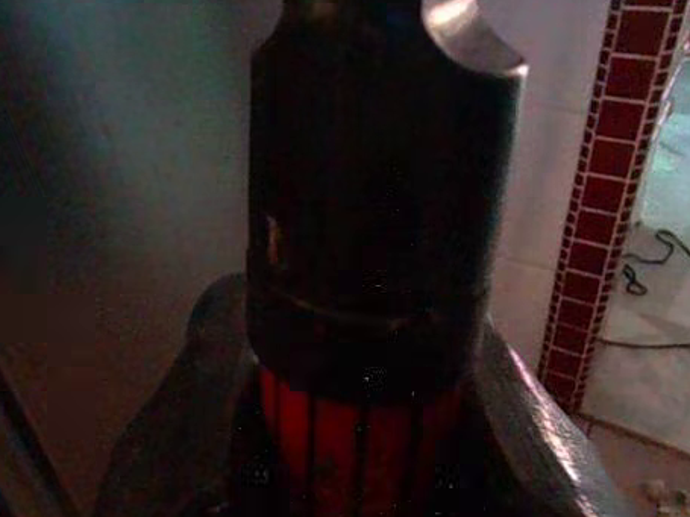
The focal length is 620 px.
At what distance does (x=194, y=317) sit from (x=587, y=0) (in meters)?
0.72

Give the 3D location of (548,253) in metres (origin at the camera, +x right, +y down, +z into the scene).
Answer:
(0.269, -0.006, 0.851)

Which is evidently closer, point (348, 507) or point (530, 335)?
point (348, 507)

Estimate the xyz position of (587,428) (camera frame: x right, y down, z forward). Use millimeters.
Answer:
(347, 245, 914)

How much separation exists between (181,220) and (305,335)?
516 mm

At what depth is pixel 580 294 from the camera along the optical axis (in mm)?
847

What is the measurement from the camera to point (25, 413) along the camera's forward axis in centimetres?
45.4

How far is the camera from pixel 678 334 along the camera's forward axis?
1.06 metres

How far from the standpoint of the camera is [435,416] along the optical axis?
63 millimetres

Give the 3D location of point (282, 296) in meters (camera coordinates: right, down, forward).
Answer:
(-0.006, 0.004, 0.058)

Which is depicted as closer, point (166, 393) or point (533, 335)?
point (166, 393)

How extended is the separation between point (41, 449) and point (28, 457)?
2.9cm

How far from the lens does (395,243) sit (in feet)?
0.18

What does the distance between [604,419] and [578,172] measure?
1.255 feet

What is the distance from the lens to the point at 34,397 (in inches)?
18.04

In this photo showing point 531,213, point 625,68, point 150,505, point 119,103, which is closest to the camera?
point 150,505

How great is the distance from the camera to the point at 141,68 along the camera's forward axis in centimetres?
47.8

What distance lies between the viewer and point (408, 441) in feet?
0.20

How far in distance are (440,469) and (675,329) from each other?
113.9 centimetres

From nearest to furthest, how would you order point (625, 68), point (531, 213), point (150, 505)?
point (150, 505)
point (625, 68)
point (531, 213)

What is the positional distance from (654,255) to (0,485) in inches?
45.81

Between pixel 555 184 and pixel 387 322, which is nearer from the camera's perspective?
pixel 387 322

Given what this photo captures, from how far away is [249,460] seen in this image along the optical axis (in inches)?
2.43
